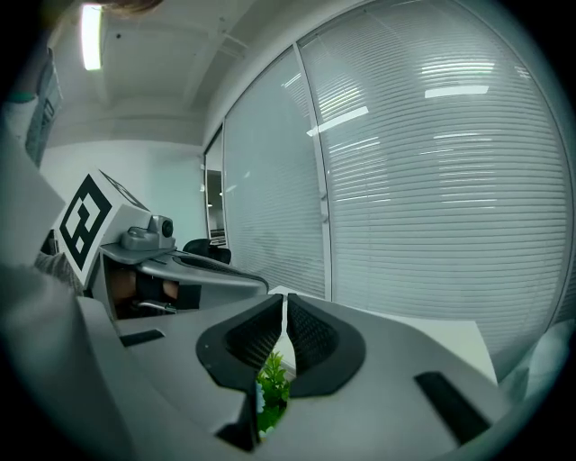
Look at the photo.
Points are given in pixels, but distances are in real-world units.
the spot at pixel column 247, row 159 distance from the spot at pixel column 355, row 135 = 79.4 centimeters
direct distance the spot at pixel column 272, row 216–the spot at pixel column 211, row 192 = 179.3 centimeters
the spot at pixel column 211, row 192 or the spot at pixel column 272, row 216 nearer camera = The spot at pixel column 272, row 216
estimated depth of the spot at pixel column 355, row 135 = 45.2 centimeters
